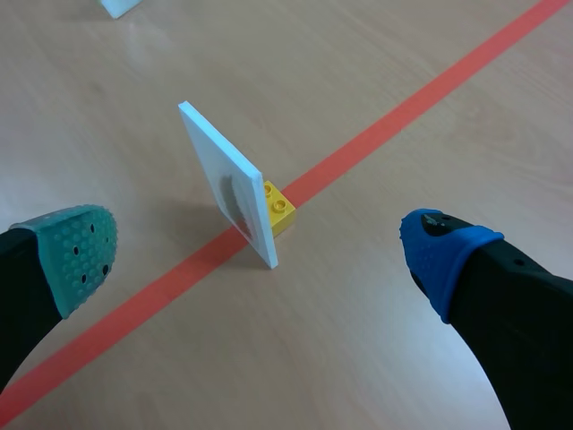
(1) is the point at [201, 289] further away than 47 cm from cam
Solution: no
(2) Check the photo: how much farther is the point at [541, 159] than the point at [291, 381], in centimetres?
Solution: 5.4 cm
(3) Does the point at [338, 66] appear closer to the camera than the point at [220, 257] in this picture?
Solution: no
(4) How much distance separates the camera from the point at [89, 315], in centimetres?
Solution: 25.2 cm
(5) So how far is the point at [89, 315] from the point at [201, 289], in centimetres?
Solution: 8.4 cm
